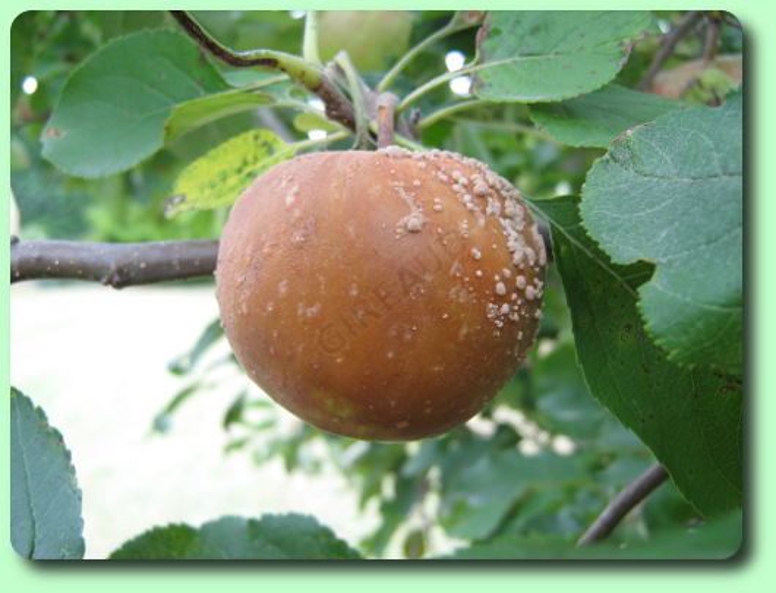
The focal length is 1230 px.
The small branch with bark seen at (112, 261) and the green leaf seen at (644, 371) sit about 5 inches from each other.
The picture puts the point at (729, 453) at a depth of 11 inches.
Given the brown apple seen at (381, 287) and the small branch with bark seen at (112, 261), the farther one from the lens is the small branch with bark.
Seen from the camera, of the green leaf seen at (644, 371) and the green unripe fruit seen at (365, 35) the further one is the green unripe fruit.
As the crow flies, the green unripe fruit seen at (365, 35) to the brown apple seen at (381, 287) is 5 inches.
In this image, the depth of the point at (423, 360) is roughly 10 inches.
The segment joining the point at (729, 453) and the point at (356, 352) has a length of 4 inches.
